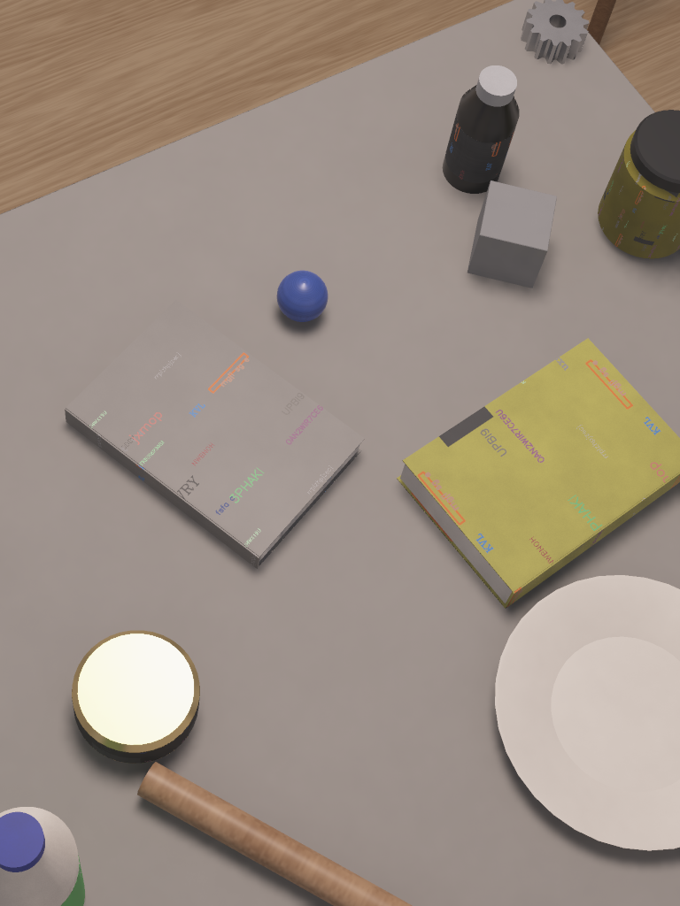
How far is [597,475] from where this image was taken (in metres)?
1.141

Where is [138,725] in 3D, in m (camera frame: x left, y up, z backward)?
(0.133, -0.179, -1.016)

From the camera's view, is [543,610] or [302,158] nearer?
[543,610]

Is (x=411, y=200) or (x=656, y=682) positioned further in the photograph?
(x=411, y=200)

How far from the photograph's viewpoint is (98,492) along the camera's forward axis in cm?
112.5

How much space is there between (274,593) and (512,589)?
0.170 metres

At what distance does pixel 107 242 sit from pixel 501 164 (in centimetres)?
32.7

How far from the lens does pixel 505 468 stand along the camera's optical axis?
113.5cm

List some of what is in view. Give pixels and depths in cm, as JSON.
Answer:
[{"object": "gear", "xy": [554, 30], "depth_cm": 134.2}, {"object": "can", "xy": [135, 696], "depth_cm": 102.4}]

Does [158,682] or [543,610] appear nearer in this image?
[158,682]

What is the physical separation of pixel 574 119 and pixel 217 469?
0.467 metres

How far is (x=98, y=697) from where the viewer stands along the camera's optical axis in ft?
3.350

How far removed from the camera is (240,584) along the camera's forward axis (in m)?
1.105

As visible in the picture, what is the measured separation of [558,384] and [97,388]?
1.137 feet

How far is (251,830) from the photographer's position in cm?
100.3

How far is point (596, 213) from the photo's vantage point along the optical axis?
1288 mm

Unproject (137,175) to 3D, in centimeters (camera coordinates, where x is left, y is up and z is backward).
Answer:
(16.5, 22.6, -125.4)

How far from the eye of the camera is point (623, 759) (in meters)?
1.074
